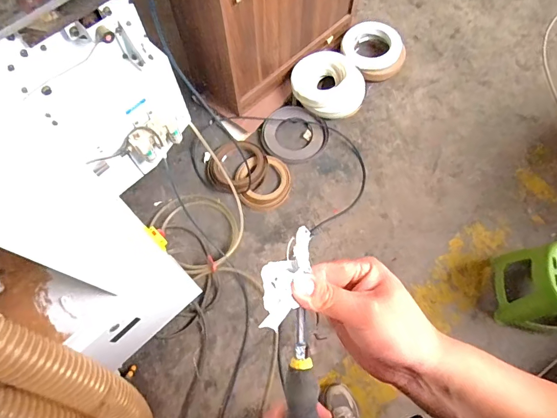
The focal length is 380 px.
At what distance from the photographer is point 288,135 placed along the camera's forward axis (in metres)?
1.804

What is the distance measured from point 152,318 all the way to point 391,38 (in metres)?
1.759

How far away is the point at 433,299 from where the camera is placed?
1.452m

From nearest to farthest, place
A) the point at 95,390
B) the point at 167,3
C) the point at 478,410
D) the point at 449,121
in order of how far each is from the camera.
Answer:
1. the point at 478,410
2. the point at 95,390
3. the point at 167,3
4. the point at 449,121

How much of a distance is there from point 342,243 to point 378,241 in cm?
17.5

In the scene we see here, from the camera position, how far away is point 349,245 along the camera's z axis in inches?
60.80

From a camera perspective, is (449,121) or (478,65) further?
(478,65)

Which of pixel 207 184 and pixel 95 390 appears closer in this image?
pixel 95 390

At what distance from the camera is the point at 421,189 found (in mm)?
1659

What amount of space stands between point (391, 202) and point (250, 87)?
0.808 m

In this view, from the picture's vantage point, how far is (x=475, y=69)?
2095 mm

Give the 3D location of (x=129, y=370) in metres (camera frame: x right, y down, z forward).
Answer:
(-0.541, 0.588, 1.370)

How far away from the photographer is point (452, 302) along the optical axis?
1.461m

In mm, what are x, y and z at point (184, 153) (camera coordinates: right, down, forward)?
(-431, -256, 1735)

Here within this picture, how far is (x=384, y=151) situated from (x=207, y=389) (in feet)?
4.178

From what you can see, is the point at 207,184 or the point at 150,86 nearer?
the point at 150,86

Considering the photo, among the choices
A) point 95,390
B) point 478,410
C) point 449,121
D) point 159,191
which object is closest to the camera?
point 478,410

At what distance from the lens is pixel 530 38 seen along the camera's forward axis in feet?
7.354

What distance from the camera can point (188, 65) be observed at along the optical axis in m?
1.650

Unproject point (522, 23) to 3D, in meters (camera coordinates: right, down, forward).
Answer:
(1.485, -1.128, 2.289)

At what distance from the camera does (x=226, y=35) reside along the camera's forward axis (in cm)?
136.6

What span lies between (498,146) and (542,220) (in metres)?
0.435

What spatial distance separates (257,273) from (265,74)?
2.966ft
